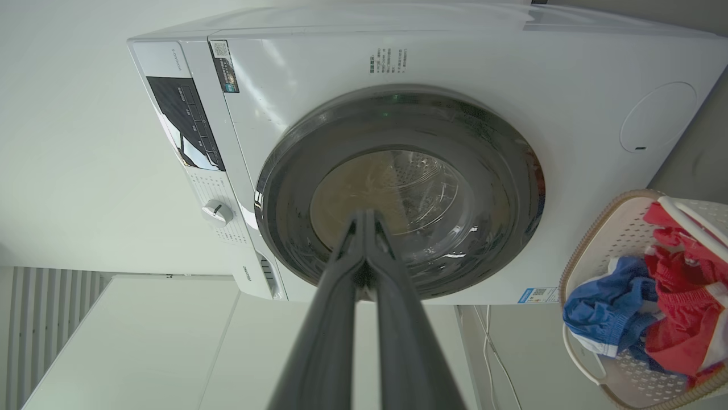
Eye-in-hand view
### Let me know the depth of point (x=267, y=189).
about 43.5 centimetres

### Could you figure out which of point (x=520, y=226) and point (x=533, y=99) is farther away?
point (x=520, y=226)

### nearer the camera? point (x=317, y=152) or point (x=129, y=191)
point (x=317, y=152)

